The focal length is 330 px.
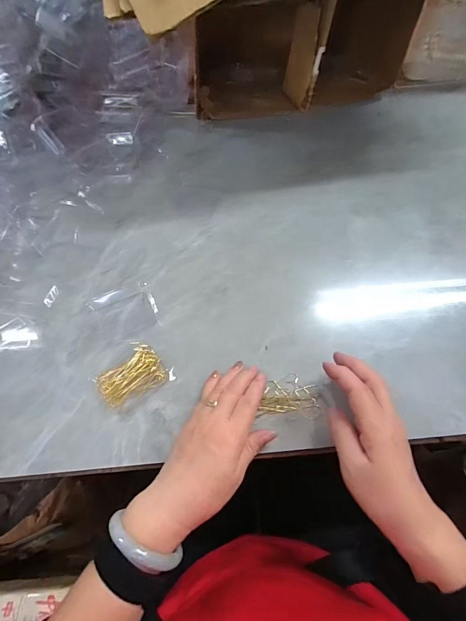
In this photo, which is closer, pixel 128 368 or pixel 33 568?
pixel 128 368

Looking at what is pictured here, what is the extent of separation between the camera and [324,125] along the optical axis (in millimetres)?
576

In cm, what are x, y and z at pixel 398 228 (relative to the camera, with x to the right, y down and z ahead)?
(23.6, -11.6, 46.8)

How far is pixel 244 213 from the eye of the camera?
48.7 cm

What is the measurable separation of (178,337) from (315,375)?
166mm

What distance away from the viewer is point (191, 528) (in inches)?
10.86

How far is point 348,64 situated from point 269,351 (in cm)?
73.8

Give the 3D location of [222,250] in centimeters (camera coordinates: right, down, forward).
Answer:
(-1.5, -8.4, 45.7)

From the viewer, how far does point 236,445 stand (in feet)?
0.983

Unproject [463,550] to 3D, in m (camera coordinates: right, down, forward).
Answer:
(0.182, 0.189, 0.259)

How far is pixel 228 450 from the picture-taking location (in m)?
0.295

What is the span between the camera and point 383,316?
1.321 feet

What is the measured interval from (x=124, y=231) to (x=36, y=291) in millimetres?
153

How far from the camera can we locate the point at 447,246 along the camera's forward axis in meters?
0.456

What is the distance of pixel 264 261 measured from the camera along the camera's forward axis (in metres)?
0.446

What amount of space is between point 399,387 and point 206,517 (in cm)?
25.3

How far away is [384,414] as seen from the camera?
0.935 feet

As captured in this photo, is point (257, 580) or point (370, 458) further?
point (257, 580)

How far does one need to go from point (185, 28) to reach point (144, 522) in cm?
65.6

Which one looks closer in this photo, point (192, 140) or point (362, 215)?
point (362, 215)

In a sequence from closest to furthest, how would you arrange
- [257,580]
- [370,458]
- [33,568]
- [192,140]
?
[370,458]
[257,580]
[192,140]
[33,568]

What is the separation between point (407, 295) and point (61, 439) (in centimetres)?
44.2

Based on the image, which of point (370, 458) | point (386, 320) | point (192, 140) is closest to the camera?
point (370, 458)
